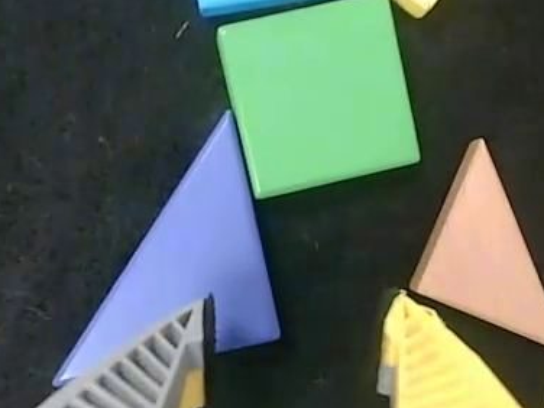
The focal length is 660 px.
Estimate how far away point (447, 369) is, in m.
0.108
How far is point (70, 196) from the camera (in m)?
0.141
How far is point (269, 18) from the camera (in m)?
0.132
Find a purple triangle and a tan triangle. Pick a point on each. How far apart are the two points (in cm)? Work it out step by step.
Purple triangle: at (204, 258), depth ≈ 13.2 cm
Tan triangle: at (481, 251), depth ≈ 13.6 cm
Offset across the image ≈ 5.7 cm
Depth offset = 13.6 - 13.2 = 0.4 cm
Straight-line distance = √(offset across the image² + depth offset²) = √(5.7² + 0.4²) = 5.7 cm
